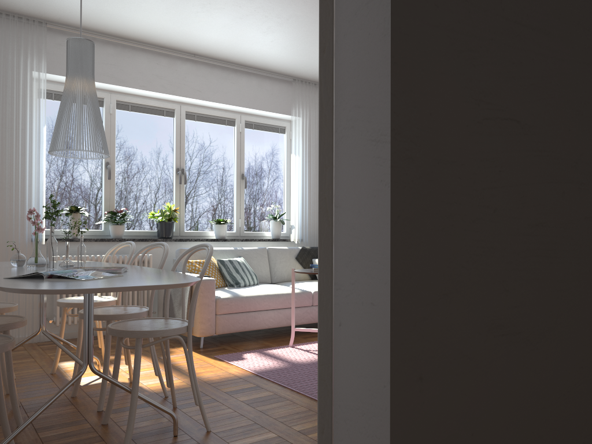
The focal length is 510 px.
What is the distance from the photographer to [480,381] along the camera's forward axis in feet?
2.24

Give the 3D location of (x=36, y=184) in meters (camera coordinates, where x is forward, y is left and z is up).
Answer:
(4.56, 2.31, 0.41)

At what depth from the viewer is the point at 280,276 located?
224 inches

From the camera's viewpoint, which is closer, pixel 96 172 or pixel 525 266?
pixel 525 266

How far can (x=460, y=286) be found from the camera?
660mm

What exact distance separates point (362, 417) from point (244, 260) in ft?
15.5

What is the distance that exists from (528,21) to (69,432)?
2.60 m

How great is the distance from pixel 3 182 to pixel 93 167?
3.02 feet

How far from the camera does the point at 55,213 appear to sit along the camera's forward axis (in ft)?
9.33

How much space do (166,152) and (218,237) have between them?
109 cm

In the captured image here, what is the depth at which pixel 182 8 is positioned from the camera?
439cm

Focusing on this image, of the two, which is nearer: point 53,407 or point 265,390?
point 53,407

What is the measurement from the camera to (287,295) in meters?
4.85

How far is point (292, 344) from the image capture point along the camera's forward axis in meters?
4.41

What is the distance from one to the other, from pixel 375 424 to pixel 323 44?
1.58 feet

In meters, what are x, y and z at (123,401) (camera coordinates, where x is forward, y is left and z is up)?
(2.97, 1.00, -0.99)

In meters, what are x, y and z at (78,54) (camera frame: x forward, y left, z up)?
(2.58, 1.09, 0.89)

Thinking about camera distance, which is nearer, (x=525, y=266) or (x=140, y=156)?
(x=525, y=266)

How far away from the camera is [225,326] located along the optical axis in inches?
176

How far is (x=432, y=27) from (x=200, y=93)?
17.2 ft

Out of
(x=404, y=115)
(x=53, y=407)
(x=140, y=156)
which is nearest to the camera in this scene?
(x=404, y=115)

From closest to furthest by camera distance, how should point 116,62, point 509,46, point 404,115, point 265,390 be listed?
1. point 404,115
2. point 509,46
3. point 265,390
4. point 116,62

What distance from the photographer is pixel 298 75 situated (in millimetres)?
6179
